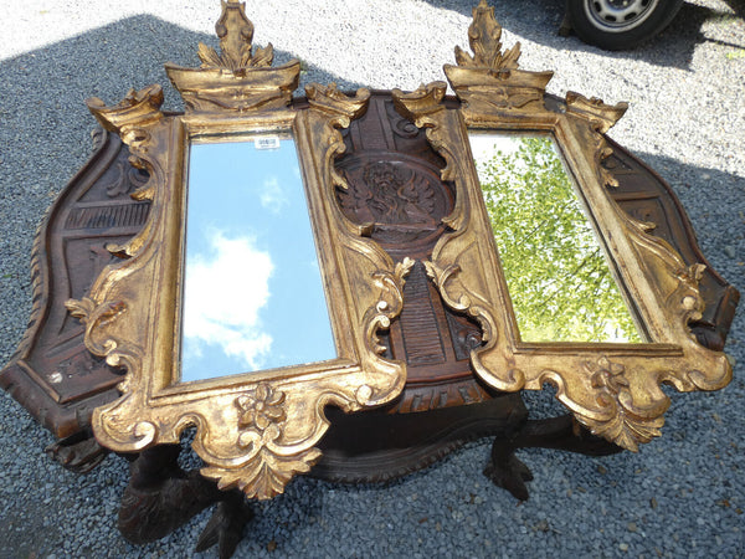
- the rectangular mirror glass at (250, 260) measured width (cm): 24.2
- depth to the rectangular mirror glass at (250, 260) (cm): 111.2
